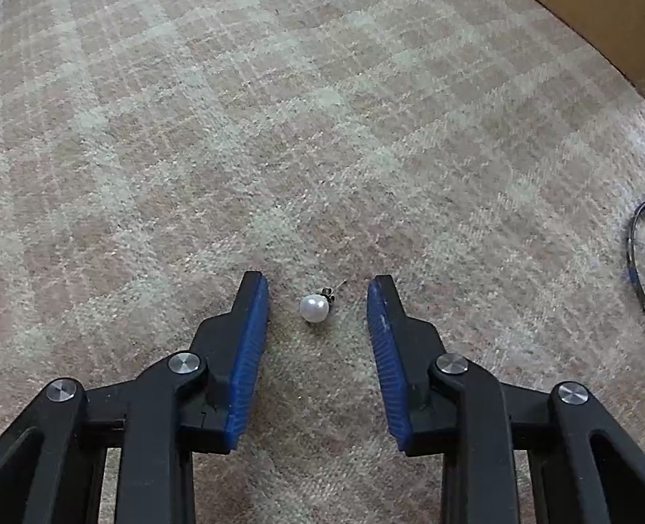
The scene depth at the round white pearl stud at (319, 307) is 0.12 m.
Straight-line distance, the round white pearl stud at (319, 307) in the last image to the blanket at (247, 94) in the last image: 0.09 m.
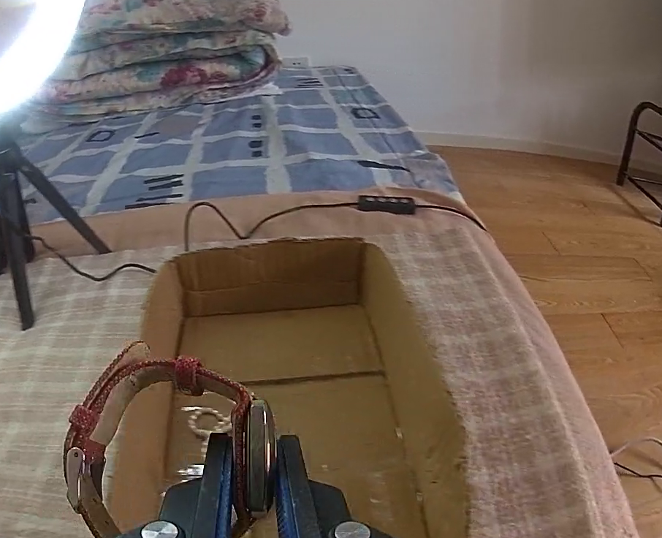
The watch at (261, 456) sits 0.10 m from the camera.
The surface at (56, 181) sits 0.67 m from the camera.
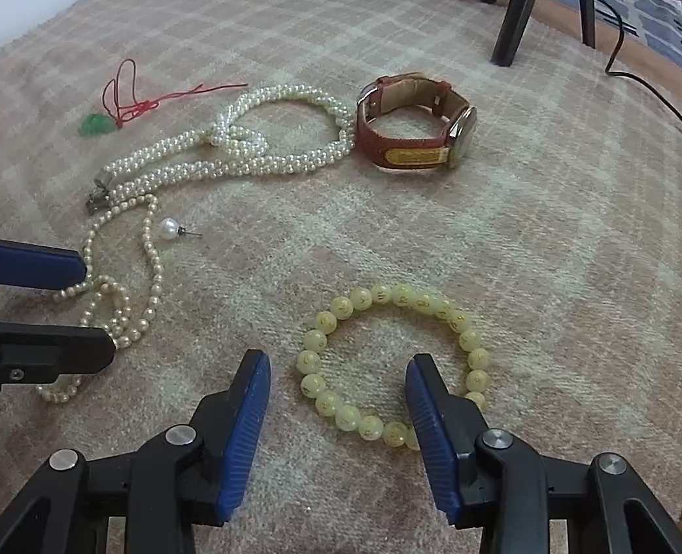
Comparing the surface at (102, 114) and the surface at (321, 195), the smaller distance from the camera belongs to the surface at (321, 195).
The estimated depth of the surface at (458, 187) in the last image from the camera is 0.17 m.
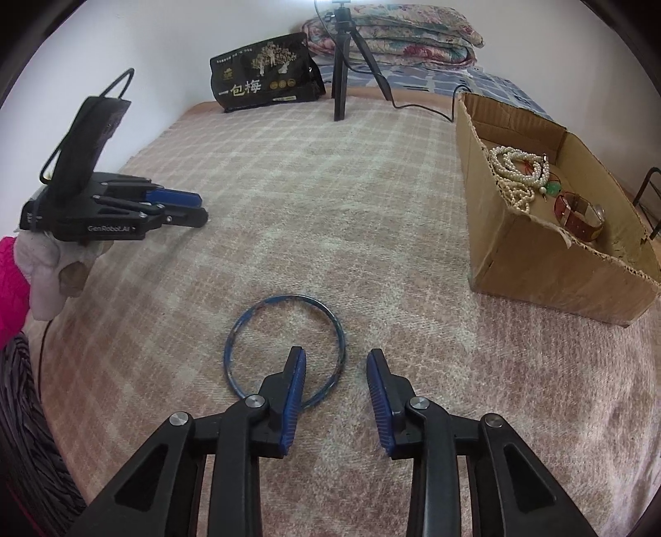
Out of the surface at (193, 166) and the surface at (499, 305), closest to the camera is the surface at (499, 305).
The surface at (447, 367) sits 0.12 m from the camera.
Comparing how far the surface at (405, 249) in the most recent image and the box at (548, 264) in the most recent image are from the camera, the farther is the surface at (405, 249) in the most recent image.
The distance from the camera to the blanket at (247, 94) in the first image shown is 0.15 m.
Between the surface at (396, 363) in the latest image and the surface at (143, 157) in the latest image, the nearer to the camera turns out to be the surface at (396, 363) in the latest image.
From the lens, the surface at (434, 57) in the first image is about 0.17 m away.
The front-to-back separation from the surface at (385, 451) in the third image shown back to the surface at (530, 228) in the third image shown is 0.04 m.
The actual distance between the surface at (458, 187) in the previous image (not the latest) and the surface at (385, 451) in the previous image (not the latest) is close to 0.12 m.
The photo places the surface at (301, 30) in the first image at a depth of 0.17 m.
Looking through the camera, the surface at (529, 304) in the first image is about 0.13 m away.
